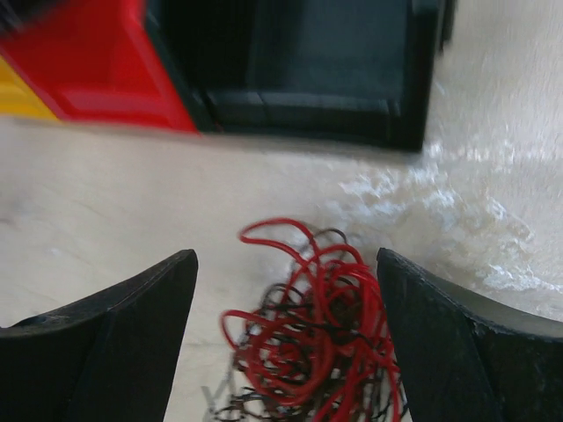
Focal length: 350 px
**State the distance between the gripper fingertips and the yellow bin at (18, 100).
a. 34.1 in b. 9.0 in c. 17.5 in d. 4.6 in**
b.

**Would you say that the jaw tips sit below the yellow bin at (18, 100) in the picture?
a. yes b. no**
a.

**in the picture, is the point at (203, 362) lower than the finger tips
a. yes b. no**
a.

